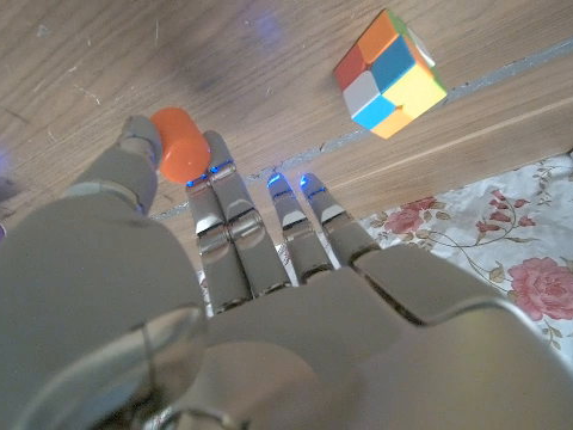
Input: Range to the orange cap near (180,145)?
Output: 4.8 inches
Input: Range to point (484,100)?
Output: 11.5 inches
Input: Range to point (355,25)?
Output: 7.4 inches
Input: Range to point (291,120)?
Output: 10.0 inches
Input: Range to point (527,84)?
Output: 11.2 inches
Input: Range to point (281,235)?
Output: 20.0 inches
